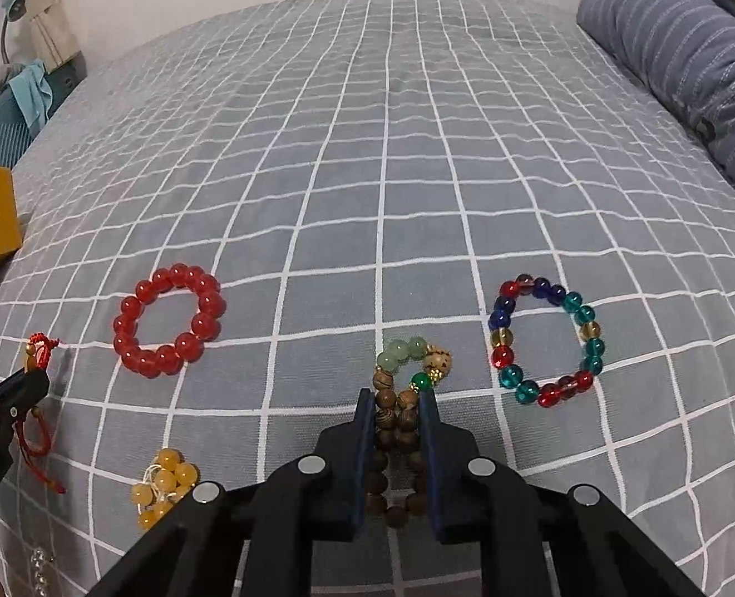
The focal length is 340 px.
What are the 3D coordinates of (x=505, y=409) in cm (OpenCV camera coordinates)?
(5.6, 4.5, 12.6)

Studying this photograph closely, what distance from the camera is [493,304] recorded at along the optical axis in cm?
15.6

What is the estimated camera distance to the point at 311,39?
48.5cm

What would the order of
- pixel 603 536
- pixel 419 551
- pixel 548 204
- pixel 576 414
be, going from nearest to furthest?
pixel 603 536 → pixel 419 551 → pixel 576 414 → pixel 548 204

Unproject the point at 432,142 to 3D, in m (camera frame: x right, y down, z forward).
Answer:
(0.049, -0.126, 0.253)

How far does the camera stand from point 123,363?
151 millimetres

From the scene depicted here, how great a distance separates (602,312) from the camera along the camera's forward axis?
0.476 feet

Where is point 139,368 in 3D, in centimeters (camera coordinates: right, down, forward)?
(-11.9, 3.4, 14.7)

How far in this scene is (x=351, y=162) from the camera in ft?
0.790

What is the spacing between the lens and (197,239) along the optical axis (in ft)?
0.673

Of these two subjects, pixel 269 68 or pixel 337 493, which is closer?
pixel 337 493

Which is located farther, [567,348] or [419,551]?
[567,348]

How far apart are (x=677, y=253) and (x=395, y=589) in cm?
26.0

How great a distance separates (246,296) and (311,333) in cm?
4.5

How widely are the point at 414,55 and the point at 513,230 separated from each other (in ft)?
1.249

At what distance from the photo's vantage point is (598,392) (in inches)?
4.85

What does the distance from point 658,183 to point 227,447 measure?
0.377 metres

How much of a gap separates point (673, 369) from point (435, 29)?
0.642 m

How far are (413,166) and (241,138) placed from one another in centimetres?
17.1

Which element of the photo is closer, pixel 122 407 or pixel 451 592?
pixel 451 592

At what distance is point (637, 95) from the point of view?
361mm

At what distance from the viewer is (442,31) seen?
47.1 centimetres

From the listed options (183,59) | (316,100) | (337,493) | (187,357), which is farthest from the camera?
(183,59)
